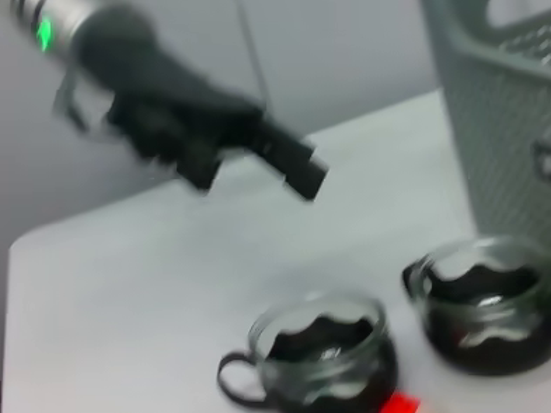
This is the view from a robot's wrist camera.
distance from camera to the point at (414, 380):
0.475 m
the point at (258, 205) depth estimate:
0.739 m
sensor-to-point at (211, 364) distance:
0.538 m
nearest pick (the point at (157, 331), the point at (411, 347)):
the point at (411, 347)
line length the point at (215, 67) to the point at (177, 374):
0.444 m
3D dist the point at (414, 380) to the point at (258, 205):
0.295 m
